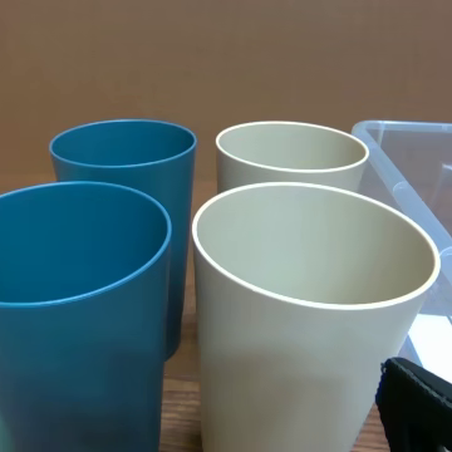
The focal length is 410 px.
Question: How much reach is still needed along the approach axis to get level with the dark blue cup at 50,258?
Answer: about 10.8 centimeters

Question: Quick one: lateral offset from the jaws to the dark blue cup at 50,258?
Answer: left by 6.6 centimeters

